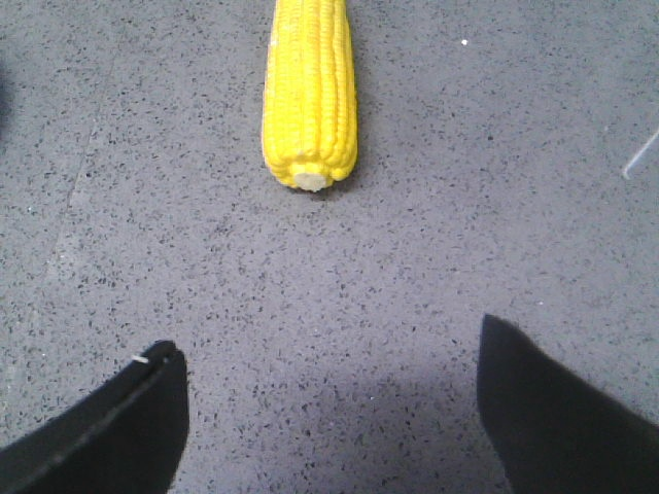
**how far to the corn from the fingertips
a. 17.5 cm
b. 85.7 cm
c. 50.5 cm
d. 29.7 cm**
a. 17.5 cm

